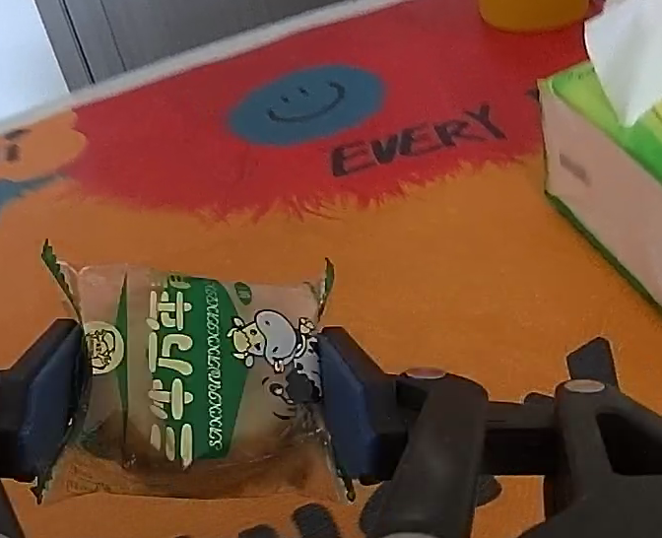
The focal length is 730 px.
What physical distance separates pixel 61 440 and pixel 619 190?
8.38 inches

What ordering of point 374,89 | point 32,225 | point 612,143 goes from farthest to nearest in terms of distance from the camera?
1. point 374,89
2. point 32,225
3. point 612,143

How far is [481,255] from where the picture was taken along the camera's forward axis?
299mm

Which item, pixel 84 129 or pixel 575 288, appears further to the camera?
pixel 84 129

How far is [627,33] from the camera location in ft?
0.795

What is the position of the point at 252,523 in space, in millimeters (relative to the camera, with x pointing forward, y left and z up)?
(206, 20, -75)

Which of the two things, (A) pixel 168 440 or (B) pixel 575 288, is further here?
(B) pixel 575 288

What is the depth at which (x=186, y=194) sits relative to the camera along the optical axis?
1.223ft

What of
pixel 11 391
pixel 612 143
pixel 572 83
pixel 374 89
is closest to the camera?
pixel 11 391

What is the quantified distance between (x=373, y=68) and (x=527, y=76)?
9.7cm

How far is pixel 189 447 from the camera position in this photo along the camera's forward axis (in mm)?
120

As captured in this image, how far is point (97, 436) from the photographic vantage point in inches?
4.67

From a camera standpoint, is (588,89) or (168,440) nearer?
(168,440)

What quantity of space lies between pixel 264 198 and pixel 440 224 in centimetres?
9.1

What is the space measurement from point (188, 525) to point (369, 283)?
0.130 metres

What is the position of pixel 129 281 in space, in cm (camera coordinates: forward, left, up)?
(12.7, 3.5, -0.3)

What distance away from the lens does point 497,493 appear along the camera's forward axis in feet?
0.710

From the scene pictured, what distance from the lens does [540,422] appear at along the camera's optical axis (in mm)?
98

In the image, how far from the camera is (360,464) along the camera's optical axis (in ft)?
0.327

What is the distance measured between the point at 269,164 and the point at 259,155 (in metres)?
0.012

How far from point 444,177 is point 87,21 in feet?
5.459

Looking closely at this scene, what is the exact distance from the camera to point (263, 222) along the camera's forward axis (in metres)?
0.342

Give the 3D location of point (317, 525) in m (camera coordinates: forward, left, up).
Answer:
(0.210, 0.002, -0.076)
